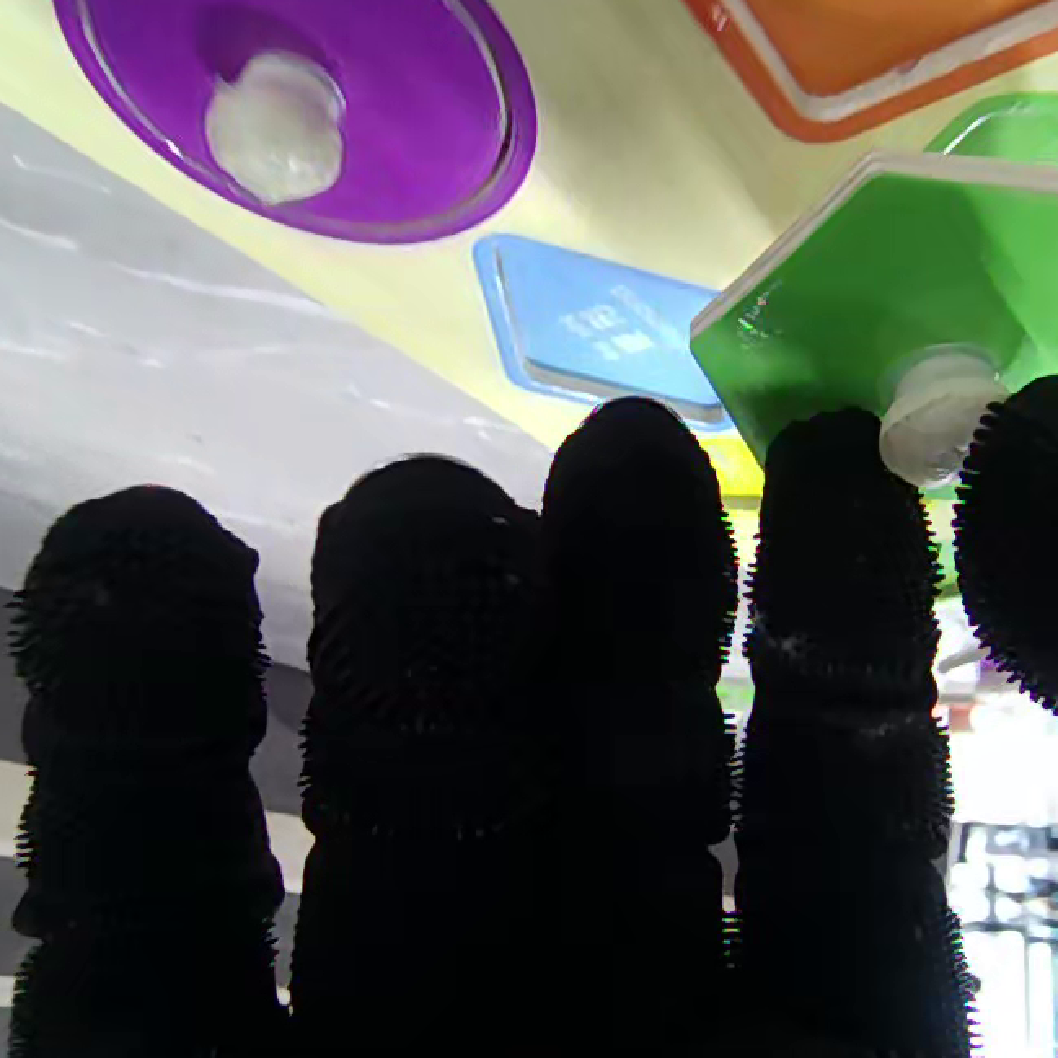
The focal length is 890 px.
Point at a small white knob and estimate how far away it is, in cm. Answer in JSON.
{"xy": [276, 113], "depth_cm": 9.0}
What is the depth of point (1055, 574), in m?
0.07
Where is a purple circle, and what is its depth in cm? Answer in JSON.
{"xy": [167, 15], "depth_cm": 8.9}
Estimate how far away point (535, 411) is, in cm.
16.5
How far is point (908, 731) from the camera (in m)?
0.10
